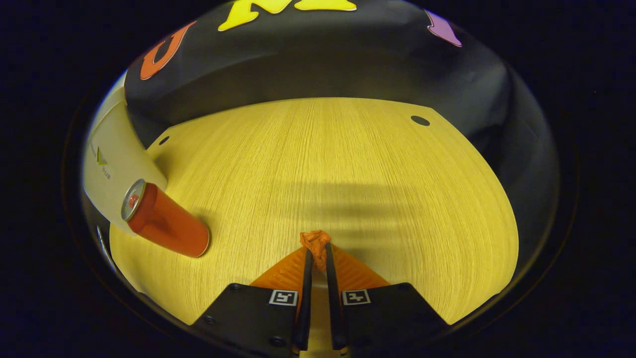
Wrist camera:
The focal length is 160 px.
Please estimate how far the surface at x=404, y=253 lies from the surface at x=337, y=236.
7.9 centimetres
Is the surface at x=391, y=288 further back in the scene than the surface at x=423, y=249? Yes or no?
No
For the log: distance between the surface at x=391, y=288 and the surface at x=336, y=134?
27.3 centimetres
What depth does the camera see the surface at x=337, y=236 at?
15.8 centimetres
The surface at x=336, y=134: less than 60 centimetres from camera? Yes or no?
Yes
I'm wondering how far the surface at x=197, y=234 is from the surface at x=423, y=249.
24.9 centimetres
Which of the surface at x=344, y=106 and the surface at x=197, y=234 is at the front, depth-wise?
The surface at x=197, y=234
The surface at x=404, y=253 — depth?
14.0 centimetres
